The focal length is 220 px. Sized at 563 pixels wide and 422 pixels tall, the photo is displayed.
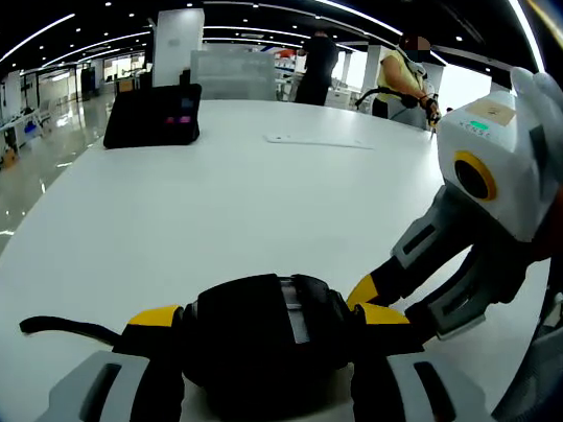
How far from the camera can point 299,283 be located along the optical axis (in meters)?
0.093

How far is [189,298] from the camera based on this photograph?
0.167 metres

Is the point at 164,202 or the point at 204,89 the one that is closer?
the point at 164,202

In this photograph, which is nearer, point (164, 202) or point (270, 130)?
point (164, 202)

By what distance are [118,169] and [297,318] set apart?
40.4 centimetres

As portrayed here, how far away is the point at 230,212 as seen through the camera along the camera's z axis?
26.8 cm

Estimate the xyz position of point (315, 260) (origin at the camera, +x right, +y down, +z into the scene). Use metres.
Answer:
(0.035, 0.051, 0.222)

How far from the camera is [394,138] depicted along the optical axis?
0.789m

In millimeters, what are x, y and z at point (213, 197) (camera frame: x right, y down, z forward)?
(-91, -17, 289)

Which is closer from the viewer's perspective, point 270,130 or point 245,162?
point 245,162

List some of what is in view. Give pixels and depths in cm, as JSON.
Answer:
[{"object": "black tape measure", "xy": [261, 355], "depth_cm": 6.7}]

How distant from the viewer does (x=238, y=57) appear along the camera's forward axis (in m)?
0.967

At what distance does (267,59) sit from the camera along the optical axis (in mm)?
1015

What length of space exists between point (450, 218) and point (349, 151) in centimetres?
44.4

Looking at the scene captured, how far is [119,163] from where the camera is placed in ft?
1.118

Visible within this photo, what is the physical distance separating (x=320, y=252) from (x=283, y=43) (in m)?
7.092

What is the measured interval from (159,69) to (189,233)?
547.9cm

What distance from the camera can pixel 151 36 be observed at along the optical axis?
350.5 centimetres
